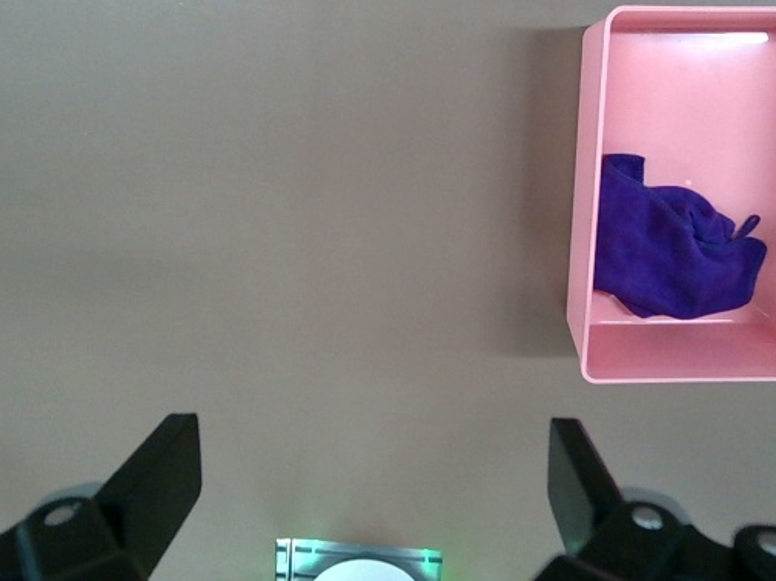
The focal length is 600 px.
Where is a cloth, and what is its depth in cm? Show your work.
Location: (678, 254)
Edges: (675, 316), (685, 188)
Size in the image = √((685 − 675)² + (316 − 188)²) = 128 px
Real size ≈ 12.9 cm
Depth = focal length × real size ÷ size in the image = 600 × 12.9 ÷ 128 = 60.5 cm
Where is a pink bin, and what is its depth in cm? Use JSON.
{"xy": [695, 368], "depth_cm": 54.5}
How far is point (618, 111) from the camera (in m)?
0.570
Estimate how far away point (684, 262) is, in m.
0.571
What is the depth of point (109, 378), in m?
0.646
